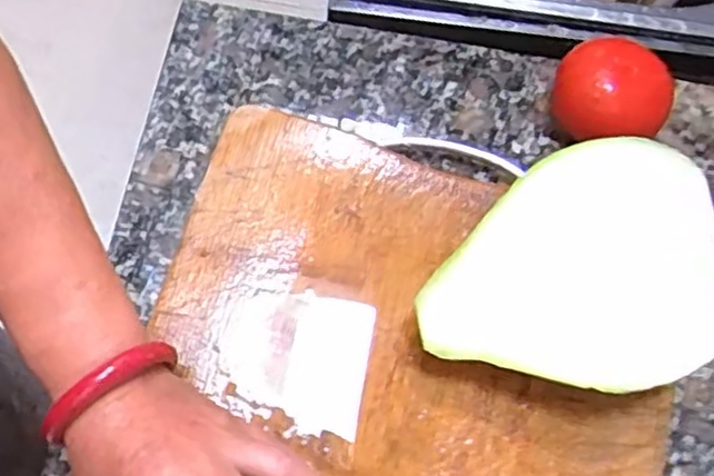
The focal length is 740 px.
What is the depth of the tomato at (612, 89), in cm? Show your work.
Opposite edges: (550, 90), (674, 90)
Real size ≈ 7.9 cm
Size in pixels = 674 − 550 = 124 px
Distance = focal length × real size / size in pixels = 740 × 7.9 / 124 = 47.1 cm
